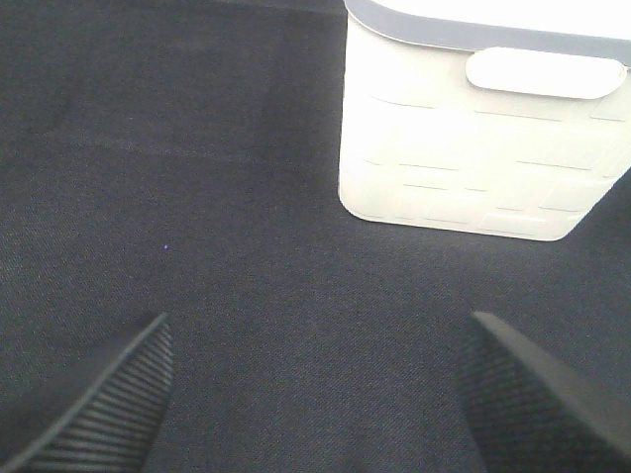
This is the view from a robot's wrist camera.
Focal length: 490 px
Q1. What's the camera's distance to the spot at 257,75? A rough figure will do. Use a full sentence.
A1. Looking through the camera, the spot at 257,75 is about 56 cm away.

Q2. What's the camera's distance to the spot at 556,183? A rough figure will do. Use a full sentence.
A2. Looking through the camera, the spot at 556,183 is about 37 cm away.

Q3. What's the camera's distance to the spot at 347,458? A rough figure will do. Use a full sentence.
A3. Looking through the camera, the spot at 347,458 is about 33 cm away.

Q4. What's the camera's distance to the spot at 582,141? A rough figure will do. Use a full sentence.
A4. Looking through the camera, the spot at 582,141 is about 34 cm away.

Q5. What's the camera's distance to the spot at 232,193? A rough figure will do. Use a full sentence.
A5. Looking through the camera, the spot at 232,193 is about 46 cm away.

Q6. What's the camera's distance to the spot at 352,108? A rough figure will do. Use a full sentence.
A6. Looking through the camera, the spot at 352,108 is about 36 cm away.

